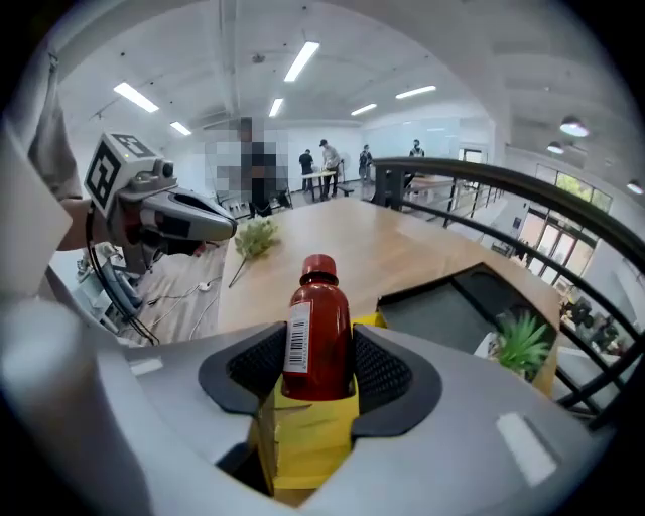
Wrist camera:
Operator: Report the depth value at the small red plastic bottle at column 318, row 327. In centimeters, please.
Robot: Around 8.8 centimetres.
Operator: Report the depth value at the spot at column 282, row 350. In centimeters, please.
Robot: Around 8.8 centimetres.
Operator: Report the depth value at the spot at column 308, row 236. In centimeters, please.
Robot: Around 60.1 centimetres.
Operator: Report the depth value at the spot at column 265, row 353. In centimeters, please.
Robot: Around 7.1 centimetres.
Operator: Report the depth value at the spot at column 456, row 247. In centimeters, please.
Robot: Around 40.7 centimetres.
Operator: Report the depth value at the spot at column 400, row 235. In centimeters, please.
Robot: Around 52.0 centimetres.
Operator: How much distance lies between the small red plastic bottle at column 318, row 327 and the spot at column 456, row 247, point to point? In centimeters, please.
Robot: Around 55.8 centimetres.
